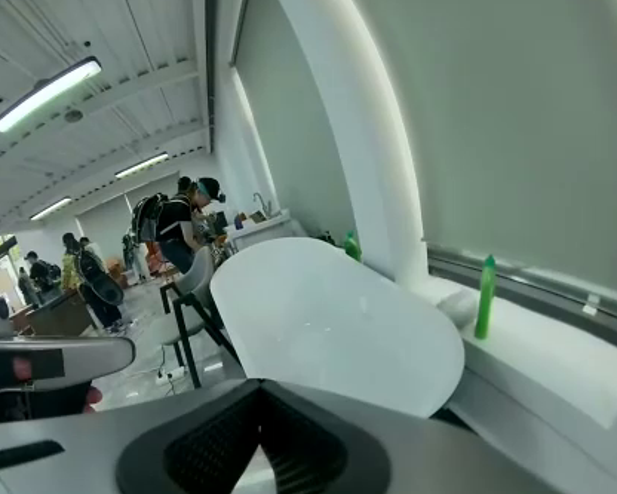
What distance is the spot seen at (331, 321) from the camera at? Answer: ~1.17 meters
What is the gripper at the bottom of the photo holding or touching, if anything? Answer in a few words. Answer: Nothing that can be seen
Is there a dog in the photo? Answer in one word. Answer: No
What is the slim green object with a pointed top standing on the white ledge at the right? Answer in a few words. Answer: A green plastic bottle
